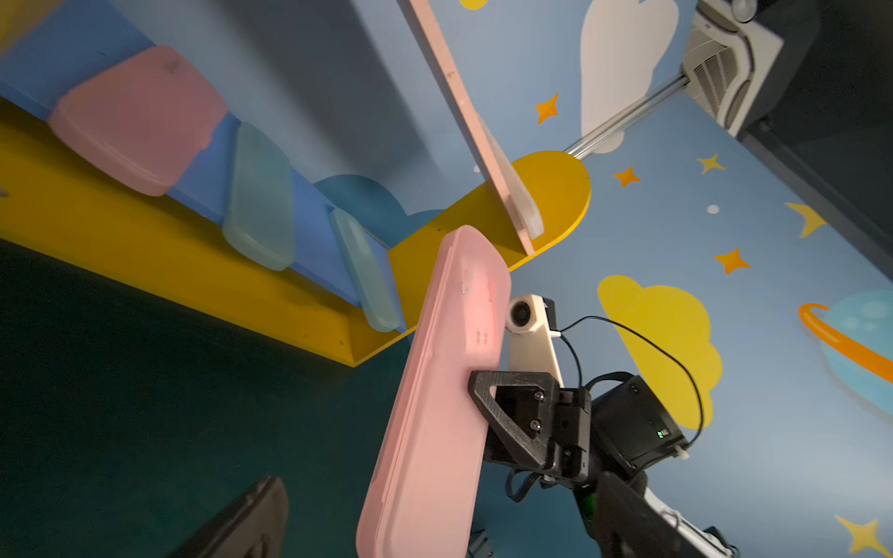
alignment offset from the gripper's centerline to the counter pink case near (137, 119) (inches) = left by 9.9, then up by 3.9
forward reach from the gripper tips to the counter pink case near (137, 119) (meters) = 0.235
